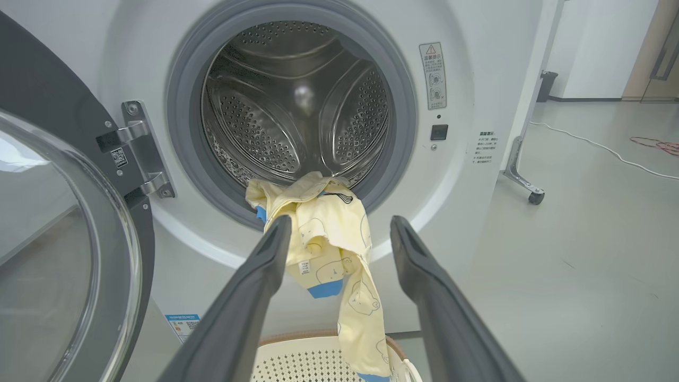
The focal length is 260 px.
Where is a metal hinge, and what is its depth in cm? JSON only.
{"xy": [135, 136], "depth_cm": 32.1}
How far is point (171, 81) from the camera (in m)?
0.307
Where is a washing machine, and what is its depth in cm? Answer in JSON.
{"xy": [199, 96], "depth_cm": 33.9}
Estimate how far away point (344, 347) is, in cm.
46.2
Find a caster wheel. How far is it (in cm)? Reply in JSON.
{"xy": [536, 198], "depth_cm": 105.0}
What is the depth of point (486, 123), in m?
0.348
